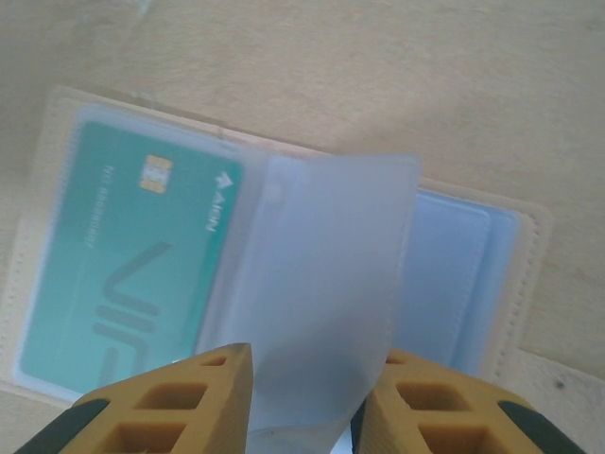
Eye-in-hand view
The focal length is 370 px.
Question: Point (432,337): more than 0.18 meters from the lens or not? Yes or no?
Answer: no

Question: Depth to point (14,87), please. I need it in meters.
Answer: 0.133 meters

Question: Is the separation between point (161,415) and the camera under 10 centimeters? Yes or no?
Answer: yes

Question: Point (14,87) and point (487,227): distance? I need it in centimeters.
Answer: 16.7 centimeters

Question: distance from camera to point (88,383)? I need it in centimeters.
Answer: 12.2 centimeters

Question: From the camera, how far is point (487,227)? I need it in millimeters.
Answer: 108 millimeters

